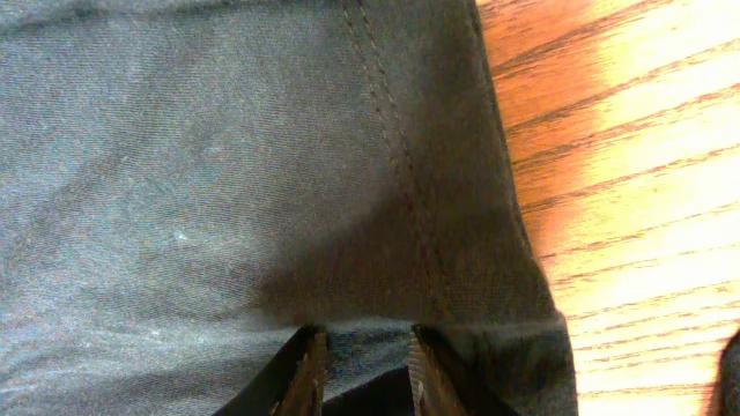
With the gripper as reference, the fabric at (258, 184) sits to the left.
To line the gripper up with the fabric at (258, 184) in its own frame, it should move 25 mm to the left and 40 mm up.
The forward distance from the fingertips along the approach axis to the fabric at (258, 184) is 9 mm.
